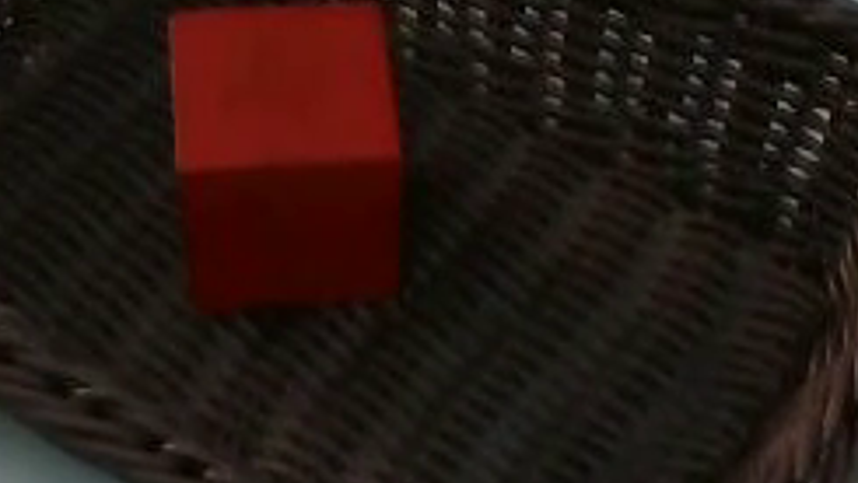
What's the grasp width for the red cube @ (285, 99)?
48 mm
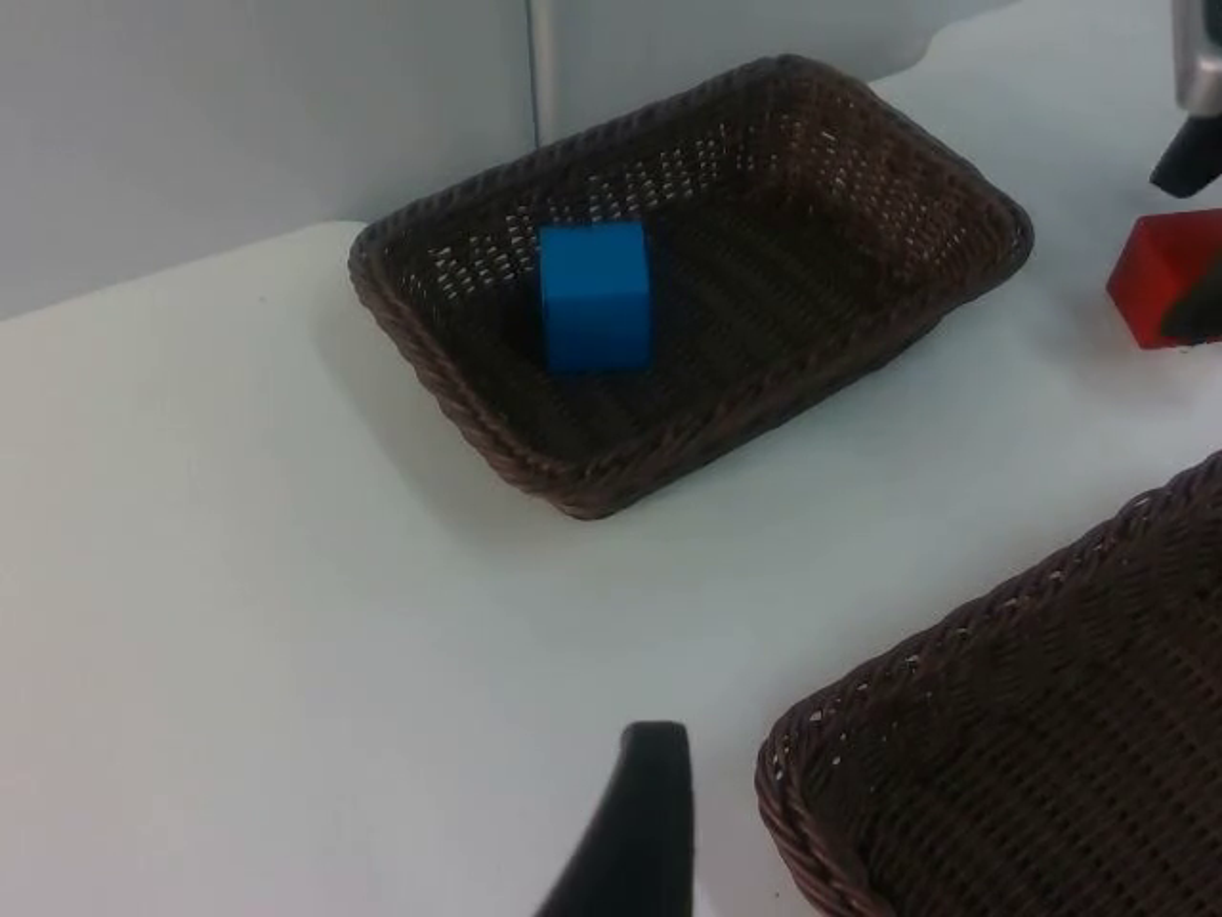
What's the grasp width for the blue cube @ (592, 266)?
49 mm
